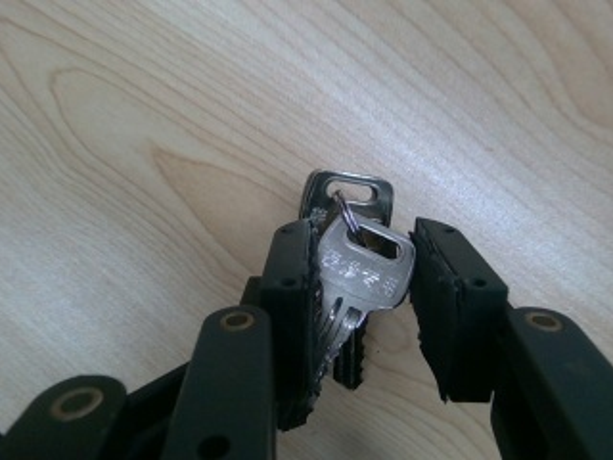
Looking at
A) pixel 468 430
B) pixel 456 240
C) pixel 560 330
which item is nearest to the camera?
pixel 560 330

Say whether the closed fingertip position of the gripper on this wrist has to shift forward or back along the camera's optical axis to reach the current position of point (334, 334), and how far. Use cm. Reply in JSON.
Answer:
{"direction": "back", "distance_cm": 1.8}

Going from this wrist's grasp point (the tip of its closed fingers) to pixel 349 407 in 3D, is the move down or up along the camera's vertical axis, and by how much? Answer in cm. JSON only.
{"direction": "down", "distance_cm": 5.0}

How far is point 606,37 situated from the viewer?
0.129 metres

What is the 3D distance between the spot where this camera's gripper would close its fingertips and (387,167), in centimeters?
3.5

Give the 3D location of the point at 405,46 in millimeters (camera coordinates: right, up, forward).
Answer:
(32, 59, 132)

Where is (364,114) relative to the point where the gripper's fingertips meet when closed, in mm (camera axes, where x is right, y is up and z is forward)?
(4, 43, 20)

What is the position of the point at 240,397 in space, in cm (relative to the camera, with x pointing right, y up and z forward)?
(-0.8, -2.2, 5.5)

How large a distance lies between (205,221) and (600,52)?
0.139 metres

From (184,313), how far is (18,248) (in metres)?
0.058

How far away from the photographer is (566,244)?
0.129 meters

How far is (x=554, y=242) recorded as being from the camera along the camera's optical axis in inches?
5.09

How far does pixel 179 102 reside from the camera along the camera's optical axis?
0.135 meters

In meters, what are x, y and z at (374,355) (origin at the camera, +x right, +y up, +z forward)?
(0.022, -0.040, 0.131)

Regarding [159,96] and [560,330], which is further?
[159,96]

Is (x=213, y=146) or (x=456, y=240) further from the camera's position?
(x=213, y=146)

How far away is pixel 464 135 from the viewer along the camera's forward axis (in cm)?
13.1

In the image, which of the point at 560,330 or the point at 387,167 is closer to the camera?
the point at 560,330

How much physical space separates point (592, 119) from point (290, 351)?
123mm

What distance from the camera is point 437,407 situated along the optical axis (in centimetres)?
12.9

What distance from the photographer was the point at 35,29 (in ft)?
0.454

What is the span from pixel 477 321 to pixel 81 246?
12.1 centimetres

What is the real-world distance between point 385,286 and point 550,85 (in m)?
0.092

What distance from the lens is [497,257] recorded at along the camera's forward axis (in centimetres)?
13.0

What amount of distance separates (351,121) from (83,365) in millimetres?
116

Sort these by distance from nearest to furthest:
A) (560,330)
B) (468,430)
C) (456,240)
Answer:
(560,330)
(456,240)
(468,430)

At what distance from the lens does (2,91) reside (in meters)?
0.139
